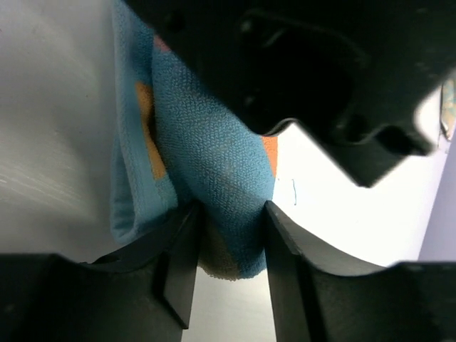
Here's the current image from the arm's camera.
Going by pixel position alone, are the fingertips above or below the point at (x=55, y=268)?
above
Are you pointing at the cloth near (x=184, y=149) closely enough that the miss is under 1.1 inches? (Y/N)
N
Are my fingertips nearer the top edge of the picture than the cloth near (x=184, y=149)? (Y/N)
N
